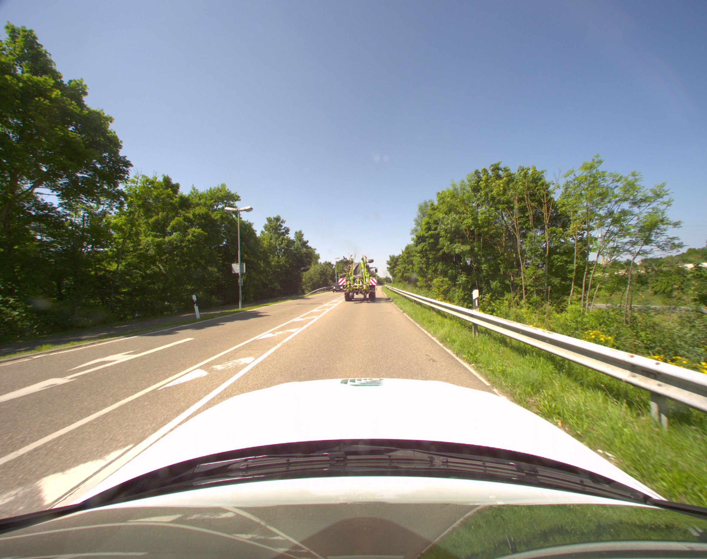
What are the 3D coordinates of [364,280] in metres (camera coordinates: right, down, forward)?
(0.42, 0.19, 17.69)

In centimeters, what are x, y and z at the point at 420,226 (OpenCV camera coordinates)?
(530, -431, 2248)

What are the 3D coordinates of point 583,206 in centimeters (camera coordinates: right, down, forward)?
(1031, -323, 1215)

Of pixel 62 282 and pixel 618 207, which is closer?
pixel 618 207

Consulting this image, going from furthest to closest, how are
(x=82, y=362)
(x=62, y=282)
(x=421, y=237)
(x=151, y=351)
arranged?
(x=421, y=237) > (x=62, y=282) > (x=151, y=351) > (x=82, y=362)

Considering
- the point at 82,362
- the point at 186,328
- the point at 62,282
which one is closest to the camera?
the point at 82,362

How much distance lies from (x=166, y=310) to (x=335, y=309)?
11.4 meters

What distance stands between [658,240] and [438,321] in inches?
398

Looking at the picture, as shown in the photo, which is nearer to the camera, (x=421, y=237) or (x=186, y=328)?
(x=186, y=328)

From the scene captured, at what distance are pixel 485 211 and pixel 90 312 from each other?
67.9 feet

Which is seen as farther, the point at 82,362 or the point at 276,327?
the point at 276,327

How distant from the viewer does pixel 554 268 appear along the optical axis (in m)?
16.7

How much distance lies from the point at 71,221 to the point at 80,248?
52.5 inches

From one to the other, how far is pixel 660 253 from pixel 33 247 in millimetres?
28148

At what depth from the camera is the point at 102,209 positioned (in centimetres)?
1400

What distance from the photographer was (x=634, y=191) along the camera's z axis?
1075cm

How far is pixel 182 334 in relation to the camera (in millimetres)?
7797

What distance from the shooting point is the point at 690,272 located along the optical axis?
8.03 metres

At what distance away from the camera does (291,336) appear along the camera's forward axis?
7188 mm

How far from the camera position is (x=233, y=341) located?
6.72 m

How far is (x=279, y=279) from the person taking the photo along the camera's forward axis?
34328 mm

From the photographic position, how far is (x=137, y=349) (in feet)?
20.2

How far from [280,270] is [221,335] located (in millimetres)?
27796
